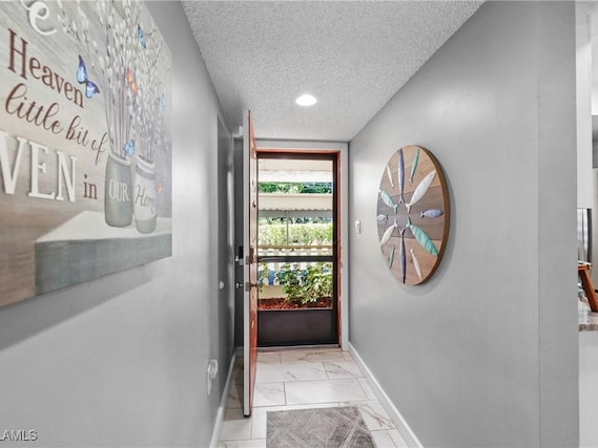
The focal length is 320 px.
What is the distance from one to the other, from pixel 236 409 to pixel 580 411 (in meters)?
2.13

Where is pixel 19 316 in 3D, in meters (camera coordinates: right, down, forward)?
(-0.39, 0.13, 0.45)

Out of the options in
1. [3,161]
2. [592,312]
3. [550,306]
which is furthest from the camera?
[592,312]

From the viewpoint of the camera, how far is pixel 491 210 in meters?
1.34

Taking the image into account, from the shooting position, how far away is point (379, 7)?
54.2 inches

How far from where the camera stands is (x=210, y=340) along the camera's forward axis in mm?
2054

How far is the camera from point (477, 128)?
1.42 m

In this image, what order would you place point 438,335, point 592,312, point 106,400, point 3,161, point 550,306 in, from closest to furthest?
point 3,161 → point 106,400 → point 550,306 → point 592,312 → point 438,335

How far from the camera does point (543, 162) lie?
3.65 feet

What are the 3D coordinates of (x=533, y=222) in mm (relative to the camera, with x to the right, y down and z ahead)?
(824, -4, 1132)

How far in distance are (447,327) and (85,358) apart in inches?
62.3

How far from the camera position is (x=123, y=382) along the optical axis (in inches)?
31.4

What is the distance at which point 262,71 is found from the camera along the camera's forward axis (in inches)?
78.0

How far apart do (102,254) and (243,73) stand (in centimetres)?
172

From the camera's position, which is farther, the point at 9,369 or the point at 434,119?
the point at 434,119

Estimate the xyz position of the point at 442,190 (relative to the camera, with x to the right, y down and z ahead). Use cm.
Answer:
(72, -17, 162)

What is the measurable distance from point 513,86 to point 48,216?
1.48 m

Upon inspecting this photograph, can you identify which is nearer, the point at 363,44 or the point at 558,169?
the point at 558,169

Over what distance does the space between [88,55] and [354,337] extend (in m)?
3.38

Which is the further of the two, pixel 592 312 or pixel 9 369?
pixel 592 312

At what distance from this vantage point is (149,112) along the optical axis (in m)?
0.88

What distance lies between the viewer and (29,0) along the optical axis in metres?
0.43

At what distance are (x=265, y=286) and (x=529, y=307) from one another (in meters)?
3.02
